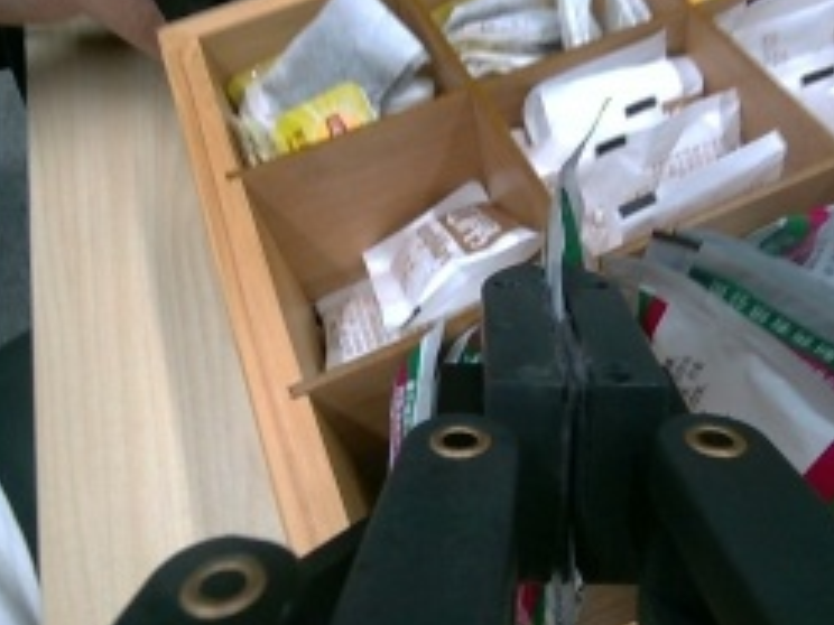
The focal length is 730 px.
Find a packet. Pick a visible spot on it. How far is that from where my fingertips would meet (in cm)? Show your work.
Where the fingertips would meet: at (537, 317), depth ≈ 11.2 cm
Packet: at (435, 263), depth ≈ 19.4 cm
Ahead = object depth - fingertip depth = 19.4 - 11.2 = 8.2 cm
Right of the fingertips ≈ -2.0 cm
Down from the fingertips ≈ -0.9 cm
Distance = √(ahead² + right² + down²) = √(8.2² + (-2.0)² + (-0.9)²) = 8.5 cm
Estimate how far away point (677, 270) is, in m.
0.162
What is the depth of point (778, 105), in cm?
19.2
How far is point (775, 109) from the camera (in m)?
0.194
